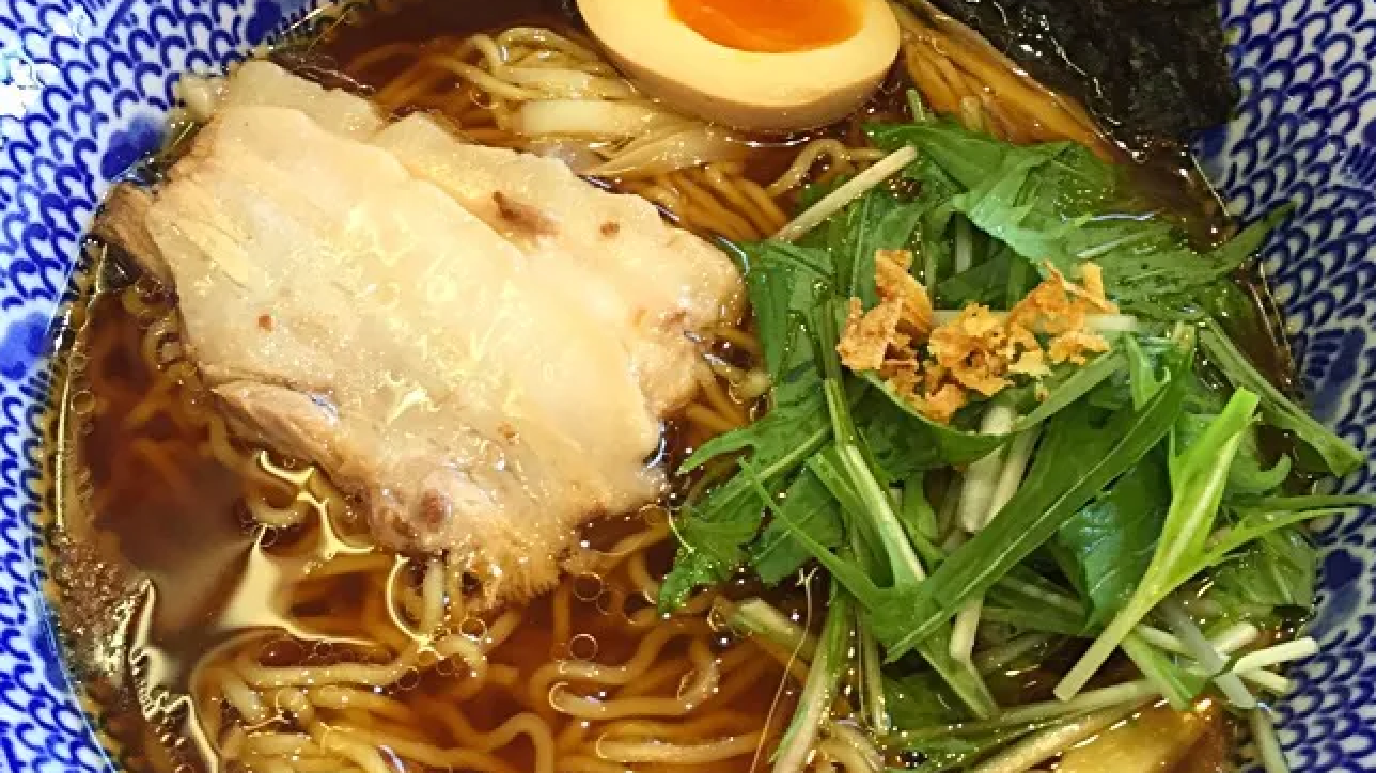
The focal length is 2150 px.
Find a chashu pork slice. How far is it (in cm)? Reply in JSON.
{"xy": [419, 325], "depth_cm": 32.0}
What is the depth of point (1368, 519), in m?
0.290
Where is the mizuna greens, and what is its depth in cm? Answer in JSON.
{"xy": [1013, 479], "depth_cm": 29.2}
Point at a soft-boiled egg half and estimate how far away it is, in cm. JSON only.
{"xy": [742, 18], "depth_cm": 36.0}
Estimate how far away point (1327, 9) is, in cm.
31.5
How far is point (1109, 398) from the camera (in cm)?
29.1
